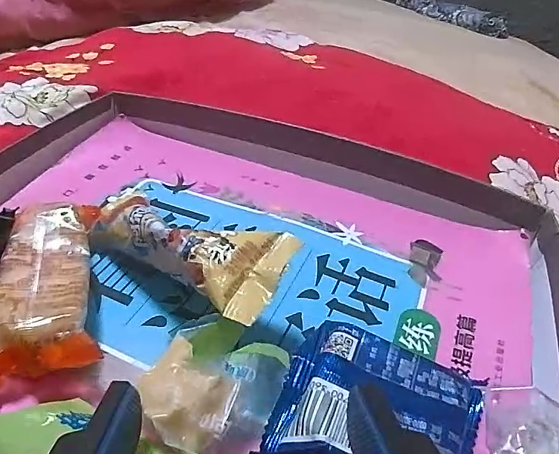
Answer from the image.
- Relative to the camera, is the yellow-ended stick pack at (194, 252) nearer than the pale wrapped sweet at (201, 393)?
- no
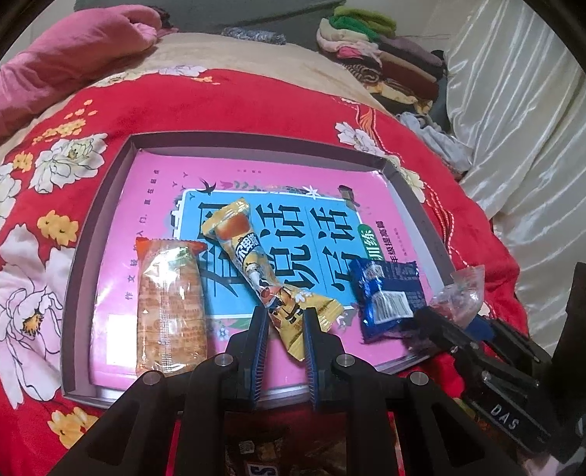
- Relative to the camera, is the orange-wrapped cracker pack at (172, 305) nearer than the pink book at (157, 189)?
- yes
